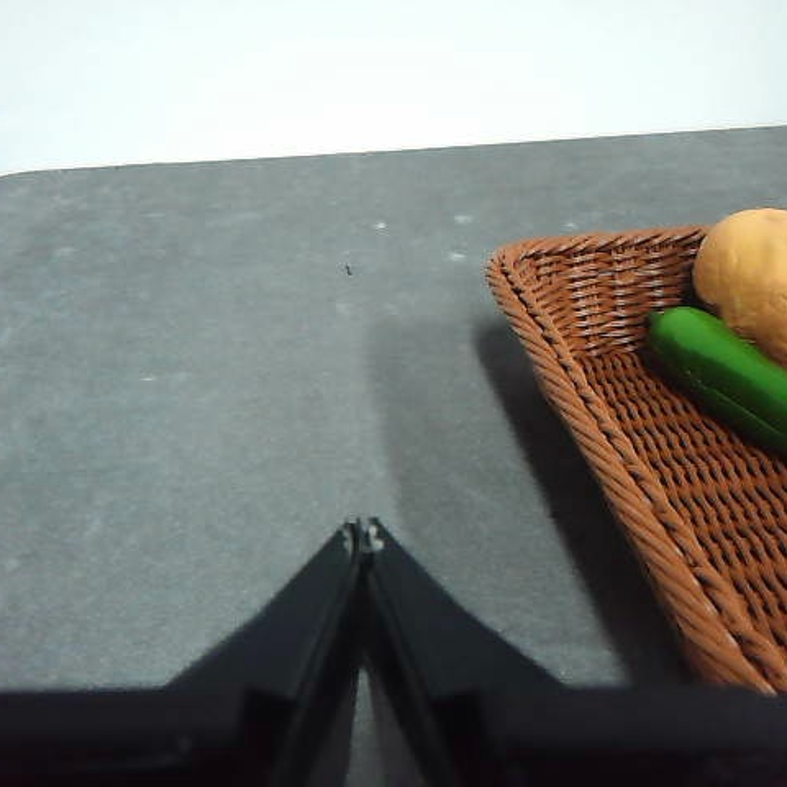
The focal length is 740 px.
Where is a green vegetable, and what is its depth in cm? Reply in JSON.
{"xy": [748, 392], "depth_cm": 30.9}
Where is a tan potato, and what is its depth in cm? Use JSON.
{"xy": [777, 271], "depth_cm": 32.2}
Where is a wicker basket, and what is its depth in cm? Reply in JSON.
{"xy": [755, 550], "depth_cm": 26.5}
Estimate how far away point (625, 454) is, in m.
0.232
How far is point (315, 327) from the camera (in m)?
0.443
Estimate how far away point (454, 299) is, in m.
0.467
